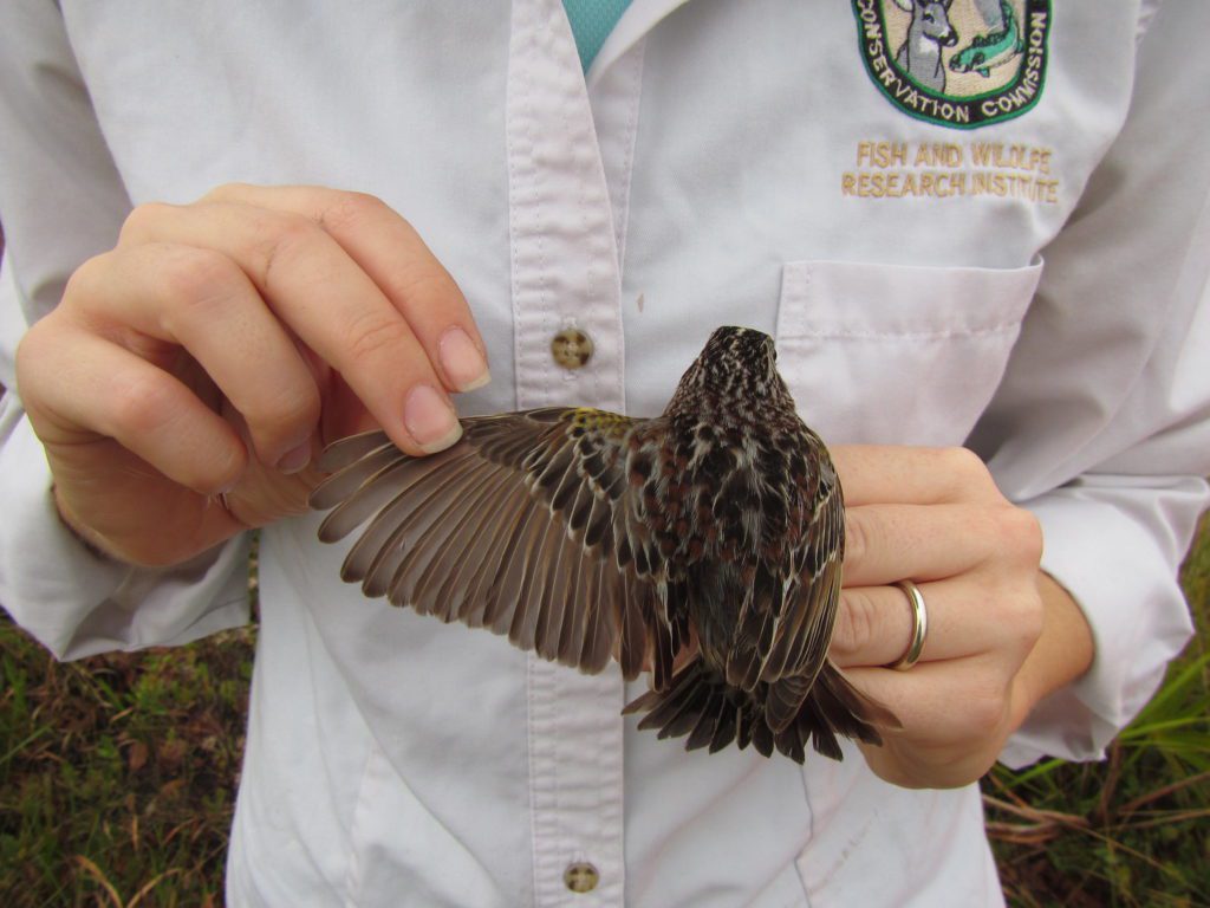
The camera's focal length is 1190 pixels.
the small bird at <631, 550> distance to camera - 10.9 in
the small bird at <631, 550> major axis length - 4.8 in
est. length of the silver ring at <915, 627> - 0.8 in
the silver ring at <915, 627> depth estimate - 10.9 in
